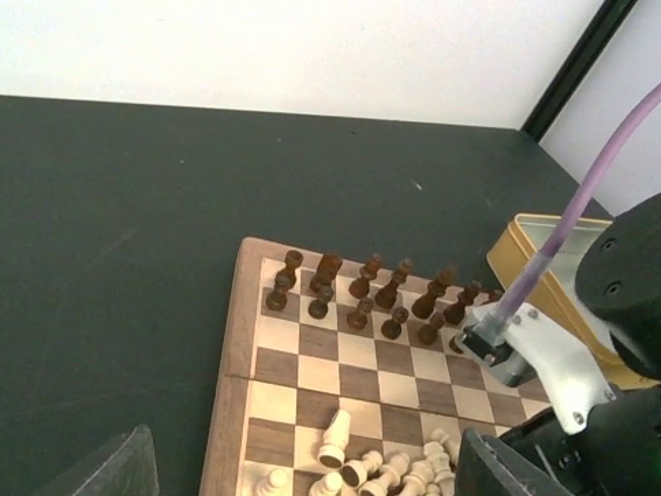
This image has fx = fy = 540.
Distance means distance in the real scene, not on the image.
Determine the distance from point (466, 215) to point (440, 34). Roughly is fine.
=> 26 cm
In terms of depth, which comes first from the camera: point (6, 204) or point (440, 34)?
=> Point (6, 204)
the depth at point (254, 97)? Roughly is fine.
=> 69 cm
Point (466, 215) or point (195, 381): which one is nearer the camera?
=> Point (195, 381)
